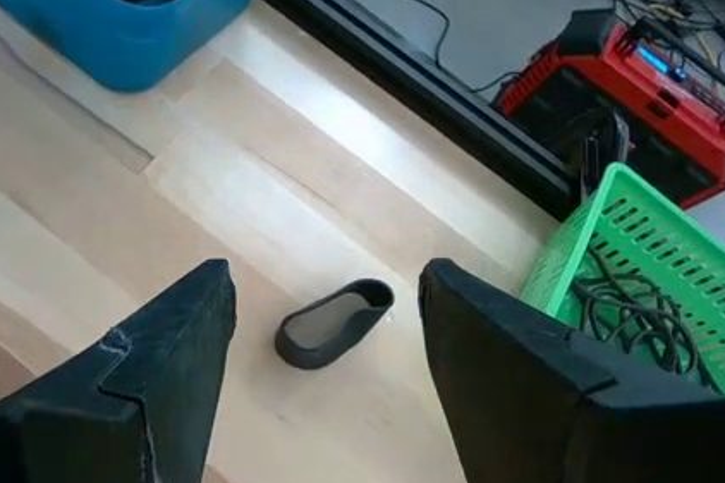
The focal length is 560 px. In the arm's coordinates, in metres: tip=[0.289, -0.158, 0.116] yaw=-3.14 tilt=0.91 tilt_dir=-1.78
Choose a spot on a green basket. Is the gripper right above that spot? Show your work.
Green basket: at (664, 274)
Where the gripper would land: (220, 398)
Error right in the picture ≈ 0.223 m
Error up in the picture ≈ 0.067 m
Picture right, in the arm's axes = (cos(yaw), sin(yaw)) = (cos(-3.14), sin(-3.14)) = (-1.000, -0.002)
Picture up, in the arm's axes = (-sin(yaw), cos(yaw)) = (0.002, -1.000)
Move = error right * picture right + error up * picture up = 0.223 * (-1.000, -0.002) + 0.067 * (0.002, -1.000) = (-0.223, -0.067) m
Goal = tip + move = (0.289, -0.158) + (-0.223, -0.067) = (0.066, -0.225) m
Length of the move = sqrt((-0.223)^2 + (-0.067)^2) = 0.233 m
Lined up (within 0.02 m)? 0.233 >= 0.02, so no
